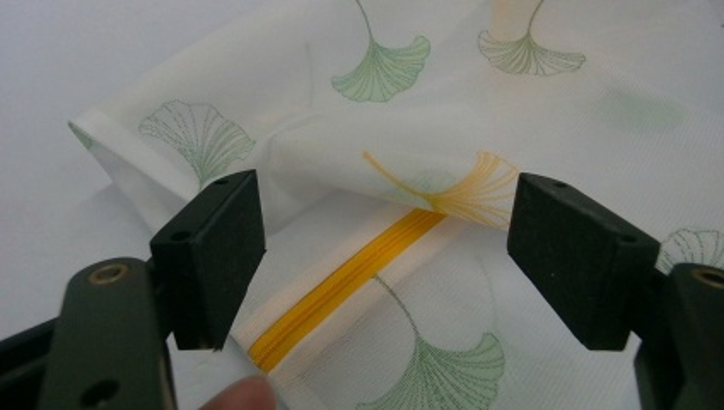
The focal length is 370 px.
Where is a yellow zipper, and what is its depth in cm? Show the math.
Pixel: (303, 318)
Edges: (255, 361), (426, 211)
Size in pixels = sqrt((426 - 255)**2 + (361 - 211)**2) = 227 px
Real size ~ 9.2 cm
Distance = focal length * real size / size in pixels = 370 * 9.2 / 227 = 15.0 cm
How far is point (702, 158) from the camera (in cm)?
18.0
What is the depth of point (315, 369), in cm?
13.2
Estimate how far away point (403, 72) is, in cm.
19.9
